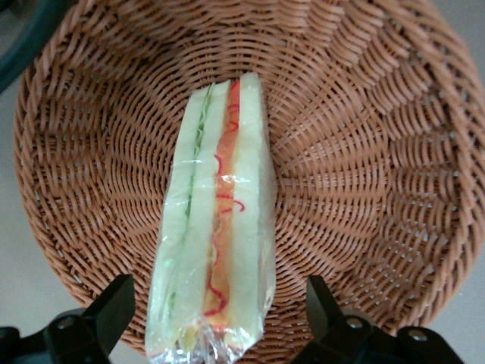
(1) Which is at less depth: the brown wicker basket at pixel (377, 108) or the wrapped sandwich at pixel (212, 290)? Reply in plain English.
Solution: The wrapped sandwich is closer to the camera.
